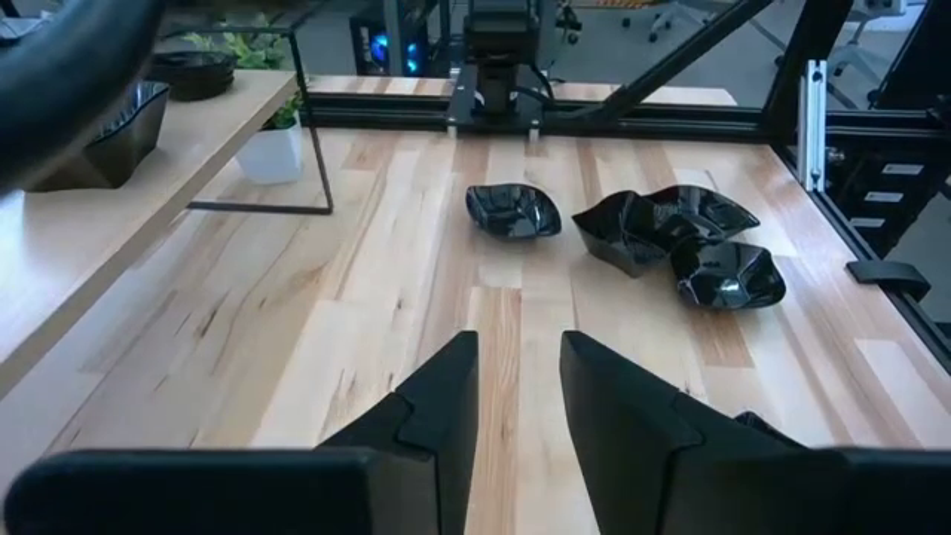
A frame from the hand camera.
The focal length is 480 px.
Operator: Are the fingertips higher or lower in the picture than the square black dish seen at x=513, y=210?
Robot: lower
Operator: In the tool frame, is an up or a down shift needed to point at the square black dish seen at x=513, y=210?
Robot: down
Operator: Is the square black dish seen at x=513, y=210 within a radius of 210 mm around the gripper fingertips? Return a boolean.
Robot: false
